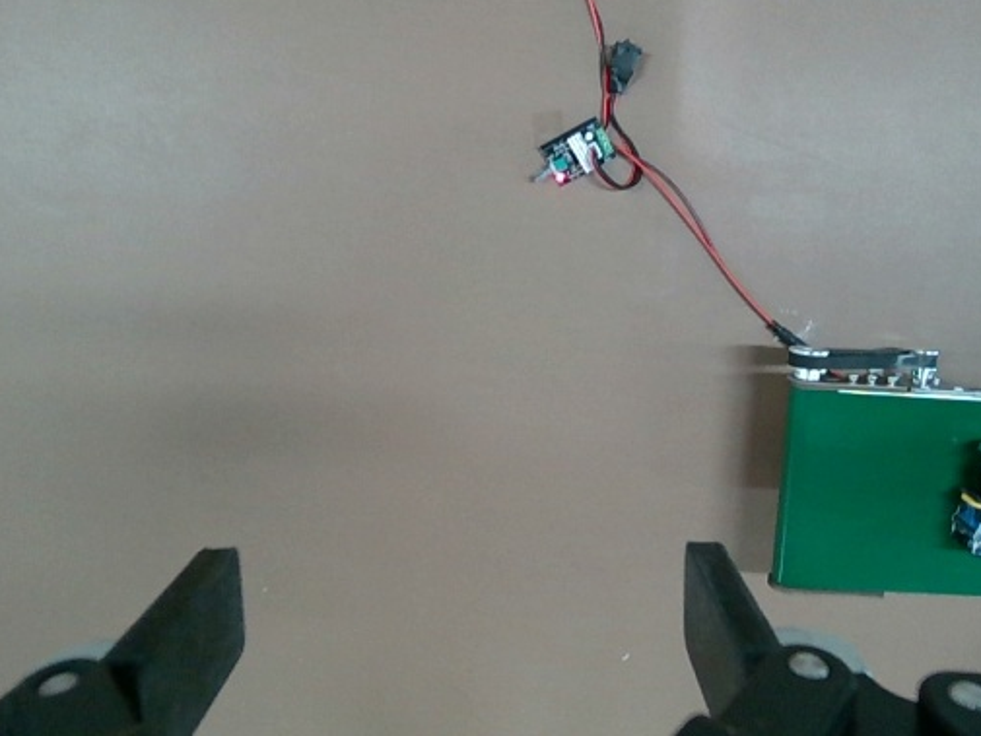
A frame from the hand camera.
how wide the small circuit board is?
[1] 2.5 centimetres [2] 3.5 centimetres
2
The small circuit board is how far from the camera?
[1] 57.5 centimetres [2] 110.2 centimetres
1
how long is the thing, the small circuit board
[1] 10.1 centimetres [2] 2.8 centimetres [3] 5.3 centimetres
3
